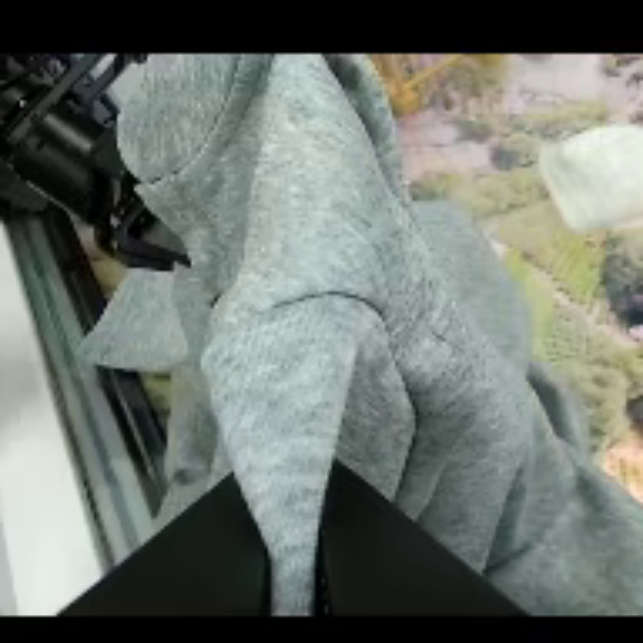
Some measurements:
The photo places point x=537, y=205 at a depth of 25.1 in.
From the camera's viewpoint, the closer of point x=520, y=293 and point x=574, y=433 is point x=574, y=433.
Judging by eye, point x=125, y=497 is 21.8 in from the camera.
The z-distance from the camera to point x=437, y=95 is 32.6 in.
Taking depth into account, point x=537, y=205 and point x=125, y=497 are 15.7 in apart.
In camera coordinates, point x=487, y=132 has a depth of 29.3 in.
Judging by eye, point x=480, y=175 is 27.4 in from the camera.
